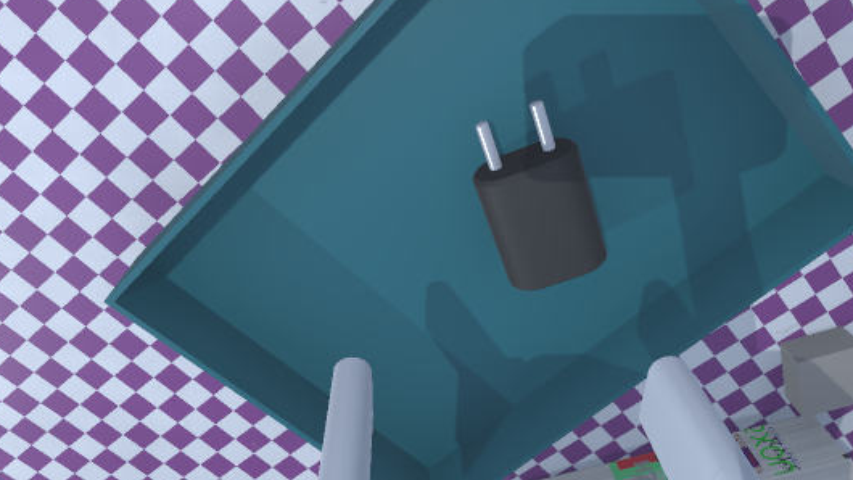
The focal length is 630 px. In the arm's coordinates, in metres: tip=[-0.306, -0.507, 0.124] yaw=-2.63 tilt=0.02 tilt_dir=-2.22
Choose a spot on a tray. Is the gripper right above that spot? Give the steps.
Tray: pixel (412, 234)
Going straight down, the gripper lands at: (463, 219)
Error right in the image ≈ -0.020 m
Error up in the image ≈ -0.006 m
Image right, in the arm's axes = (cos(yaw), sin(yaw)) = (cos(-2.63), sin(-2.63)) = (-0.872, -0.490)
Image up, in the arm's axes = (-sin(yaw), cos(yaw)) = (0.490, -0.872)
Move = error right × image right + error up × image up = -0.020 × (-0.872, -0.490) + (-0.006) × (0.490, -0.872) = (0.015, 0.015) m
Target = tip + move = (-0.306, -0.507) + (0.015, 0.015) = (-0.291, -0.492) m
Length of the move = √(0.015² + 0.015²) = 0.021 m
Lined up (within 0.02 m)? 0.021 ≥ 0.02, so no
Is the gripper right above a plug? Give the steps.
Plug: pixel (539, 208)
Going straight down, the gripper lands at: (463, 219)
Error right in the image ≈ 0.023 m
Error up in the image ≈ 0.015 m
Image right, in the arm's axes = (cos(yaw), sin(yaw)) = (cos(-2.63), sin(-2.63)) = (-0.872, -0.490)
Image up, in the arm's axes = (-sin(yaw), cos(yaw)) = (0.490, -0.872)
Move = error right × image right + error up × image up = 0.023 × (-0.872, -0.490) + 0.015 × (0.490, -0.872) = (-0.013, -0.024) m
Target = tip + move = (-0.306, -0.507) + (-0.013, -0.024) = (-0.319, -0.531) m
Length of the move = √((-0.013)² + (-0.024)²) = 0.027 m
Lined up (within 0.02 m)? 0.027 ≥ 0.02, so no
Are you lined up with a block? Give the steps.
Block: pixel (823, 371)
Going straight down, the gripper lands at: (463, 219)
Error right in the image ≈ 0.150 m
Error up in the image ≈ -0.066 m
Image right, in the arm's axes = (cos(yaw), sin(yaw)) = (cos(-2.63), sin(-2.63)) = (-0.872, -0.490)
Image up, in the arm's axes = (-sin(yaw), cos(yaw)) = (0.490, -0.872)
Move = error right × image right + error up × image up = 0.150 × (-0.872, -0.490) + (-0.066) × (0.490, -0.872) = (-0.163, -0.016) m
Target = tip + move = (-0.306, -0.507) + (-0.163, -0.016) = (-0.469, -0.523) m
Length of the move = √((-0.163)² + (-0.016)²) = 0.164 m
Lined up (within 0.02 m)? 0.164 ≥ 0.02, so no
